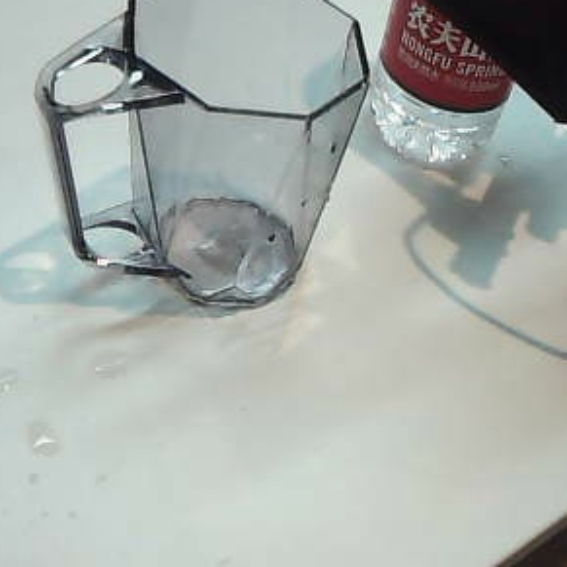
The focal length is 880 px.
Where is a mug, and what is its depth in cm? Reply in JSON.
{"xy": [232, 117], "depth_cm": 27.7}
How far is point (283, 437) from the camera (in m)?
0.323
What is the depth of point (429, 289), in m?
0.384
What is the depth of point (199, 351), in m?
0.338
